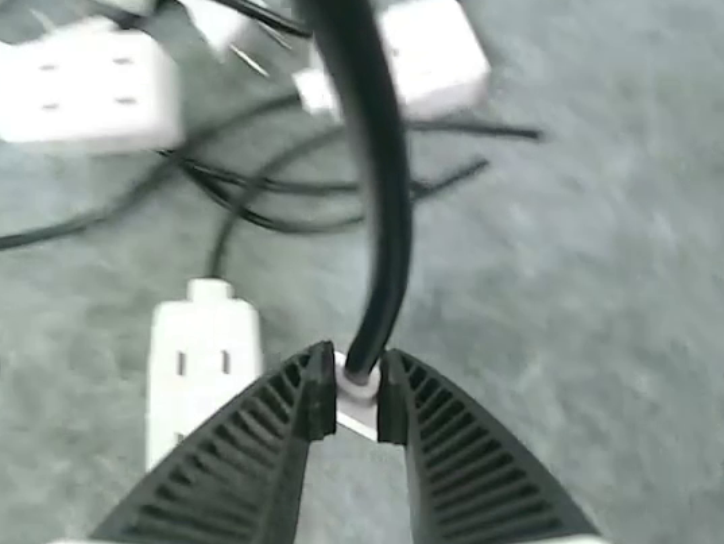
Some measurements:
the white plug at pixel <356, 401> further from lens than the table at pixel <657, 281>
no
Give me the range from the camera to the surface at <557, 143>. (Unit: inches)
7.7 inches
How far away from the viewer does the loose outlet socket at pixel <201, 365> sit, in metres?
0.180 metres
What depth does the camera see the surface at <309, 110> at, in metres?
0.209 metres
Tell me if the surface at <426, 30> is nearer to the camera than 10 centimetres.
no
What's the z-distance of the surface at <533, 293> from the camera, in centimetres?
18.7 centimetres
